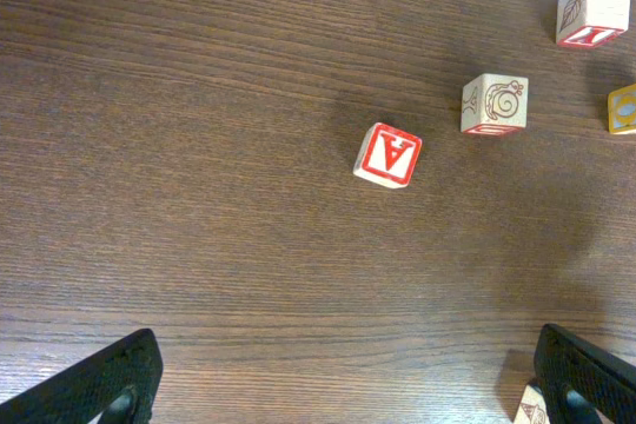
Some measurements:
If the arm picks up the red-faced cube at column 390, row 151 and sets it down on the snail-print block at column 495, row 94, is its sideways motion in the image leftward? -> no
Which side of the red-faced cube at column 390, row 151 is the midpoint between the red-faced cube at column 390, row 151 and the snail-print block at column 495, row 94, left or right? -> right
